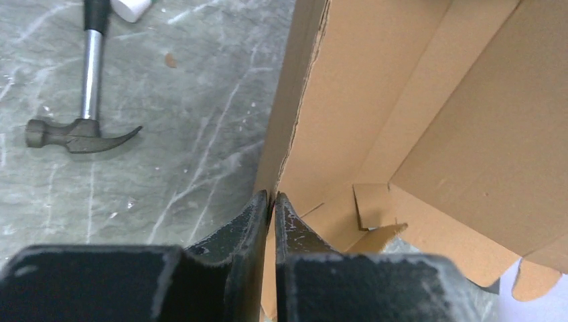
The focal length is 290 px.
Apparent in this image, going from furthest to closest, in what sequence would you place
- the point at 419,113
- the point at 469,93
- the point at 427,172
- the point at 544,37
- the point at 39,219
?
the point at 427,172
the point at 419,113
the point at 469,93
the point at 544,37
the point at 39,219

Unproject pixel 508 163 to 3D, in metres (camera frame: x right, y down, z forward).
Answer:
(0.227, 0.001, 0.289)

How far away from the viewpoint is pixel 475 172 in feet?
1.01

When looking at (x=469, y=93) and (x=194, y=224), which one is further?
(x=469, y=93)

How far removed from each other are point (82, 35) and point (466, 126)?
0.34 m

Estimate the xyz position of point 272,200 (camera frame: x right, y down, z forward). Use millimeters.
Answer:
(-5, 19, 145)

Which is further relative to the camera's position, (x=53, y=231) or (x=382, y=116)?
(x=382, y=116)

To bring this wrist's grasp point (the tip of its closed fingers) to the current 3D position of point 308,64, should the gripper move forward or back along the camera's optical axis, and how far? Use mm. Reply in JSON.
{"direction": "back", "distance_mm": 33}

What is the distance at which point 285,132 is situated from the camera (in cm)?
13.7

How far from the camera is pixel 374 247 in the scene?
344 mm

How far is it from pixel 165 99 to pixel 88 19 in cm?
7.2

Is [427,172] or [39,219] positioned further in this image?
[427,172]

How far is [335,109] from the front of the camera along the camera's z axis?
24.0 cm

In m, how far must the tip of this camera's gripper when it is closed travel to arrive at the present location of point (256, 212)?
0.04

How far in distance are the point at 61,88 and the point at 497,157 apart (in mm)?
384

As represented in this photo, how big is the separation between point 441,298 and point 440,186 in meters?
0.35

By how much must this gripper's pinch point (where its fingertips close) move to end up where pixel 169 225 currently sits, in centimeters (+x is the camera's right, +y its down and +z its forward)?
(-8.6, 3.3, 8.4)

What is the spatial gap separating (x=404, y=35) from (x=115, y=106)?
23.1 centimetres

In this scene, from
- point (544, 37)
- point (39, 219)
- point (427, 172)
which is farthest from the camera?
point (427, 172)

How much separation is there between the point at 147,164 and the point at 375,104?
20.5cm

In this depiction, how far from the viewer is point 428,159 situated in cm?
32.5

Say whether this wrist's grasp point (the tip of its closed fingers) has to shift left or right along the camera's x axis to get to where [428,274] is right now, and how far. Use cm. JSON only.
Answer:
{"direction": "right", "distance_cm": 2.2}

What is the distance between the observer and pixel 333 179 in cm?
32.1

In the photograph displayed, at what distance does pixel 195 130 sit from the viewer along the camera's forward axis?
0.25 meters

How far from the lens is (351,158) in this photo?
1.025 feet

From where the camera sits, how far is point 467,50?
24.8cm

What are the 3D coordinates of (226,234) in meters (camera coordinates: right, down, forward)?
(-0.017, 0.022, 0.089)
